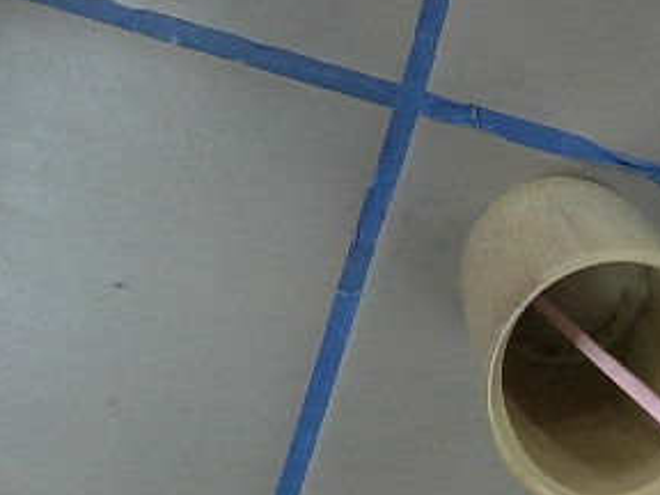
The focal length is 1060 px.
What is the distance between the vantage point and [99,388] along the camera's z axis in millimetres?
461

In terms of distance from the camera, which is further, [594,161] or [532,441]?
[594,161]

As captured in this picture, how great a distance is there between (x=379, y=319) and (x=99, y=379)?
12.3cm

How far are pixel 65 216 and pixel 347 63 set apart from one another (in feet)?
0.44

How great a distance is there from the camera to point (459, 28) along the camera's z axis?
1.355 ft

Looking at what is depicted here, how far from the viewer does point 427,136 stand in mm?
424

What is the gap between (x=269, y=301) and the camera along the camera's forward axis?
0.45 meters

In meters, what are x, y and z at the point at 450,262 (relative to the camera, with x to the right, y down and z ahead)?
(0.050, 0.006, 0.436)

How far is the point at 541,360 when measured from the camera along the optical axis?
0.42 metres

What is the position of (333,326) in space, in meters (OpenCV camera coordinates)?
(0.002, 0.033, 0.447)

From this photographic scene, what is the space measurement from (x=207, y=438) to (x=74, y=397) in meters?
0.06

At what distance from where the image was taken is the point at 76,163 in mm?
438

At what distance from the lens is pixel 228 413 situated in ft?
1.51

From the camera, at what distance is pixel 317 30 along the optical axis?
417mm

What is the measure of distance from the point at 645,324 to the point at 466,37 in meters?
0.13

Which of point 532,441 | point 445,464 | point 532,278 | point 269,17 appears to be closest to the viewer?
point 532,278

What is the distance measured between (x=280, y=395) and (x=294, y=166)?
9.9cm

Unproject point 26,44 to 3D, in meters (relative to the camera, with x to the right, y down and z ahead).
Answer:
(-0.122, -0.082, 0.428)

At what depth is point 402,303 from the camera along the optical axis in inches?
17.39

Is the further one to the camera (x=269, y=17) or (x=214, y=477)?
(x=214, y=477)

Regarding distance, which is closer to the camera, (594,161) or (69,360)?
(594,161)

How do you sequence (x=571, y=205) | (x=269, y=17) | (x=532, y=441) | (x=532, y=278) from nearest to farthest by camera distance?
1. (x=532, y=278)
2. (x=532, y=441)
3. (x=571, y=205)
4. (x=269, y=17)

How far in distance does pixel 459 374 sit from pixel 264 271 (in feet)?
0.30
